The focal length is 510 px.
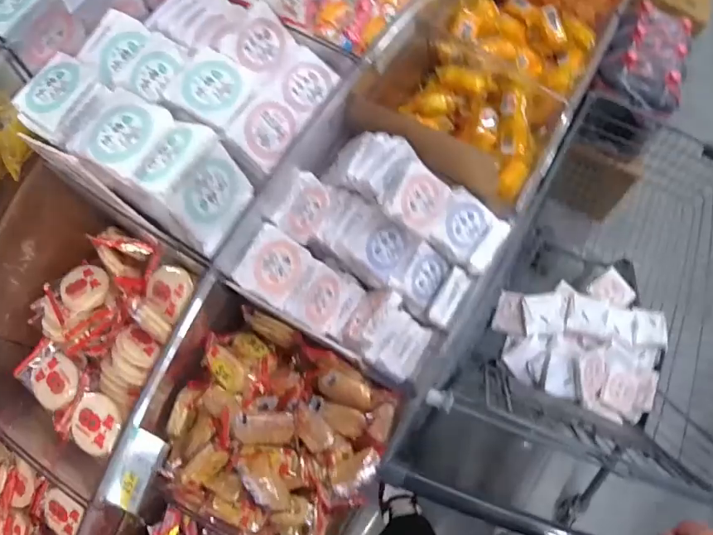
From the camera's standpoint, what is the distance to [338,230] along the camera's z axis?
726 mm

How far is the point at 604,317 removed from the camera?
983 millimetres

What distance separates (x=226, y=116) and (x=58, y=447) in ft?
1.654

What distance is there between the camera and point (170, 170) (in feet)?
1.513

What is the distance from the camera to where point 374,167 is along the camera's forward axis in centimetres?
68.1

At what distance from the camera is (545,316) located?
3.233ft

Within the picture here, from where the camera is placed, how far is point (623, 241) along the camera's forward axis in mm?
1276

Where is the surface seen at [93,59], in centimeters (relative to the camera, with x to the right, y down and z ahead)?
(-30.9, -23.9, 49.4)

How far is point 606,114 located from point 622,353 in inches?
23.29

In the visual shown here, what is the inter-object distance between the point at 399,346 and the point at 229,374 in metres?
0.256

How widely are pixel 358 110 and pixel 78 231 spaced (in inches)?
20.07

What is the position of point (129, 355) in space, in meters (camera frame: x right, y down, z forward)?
(-0.302, 0.109, 0.616)

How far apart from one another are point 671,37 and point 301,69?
1.029 m

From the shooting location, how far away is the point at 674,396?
85.0 centimetres

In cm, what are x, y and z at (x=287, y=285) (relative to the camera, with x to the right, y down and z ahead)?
(-9.4, 2.4, 68.0)

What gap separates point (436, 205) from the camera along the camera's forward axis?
695 mm

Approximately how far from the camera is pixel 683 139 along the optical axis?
90.0 centimetres
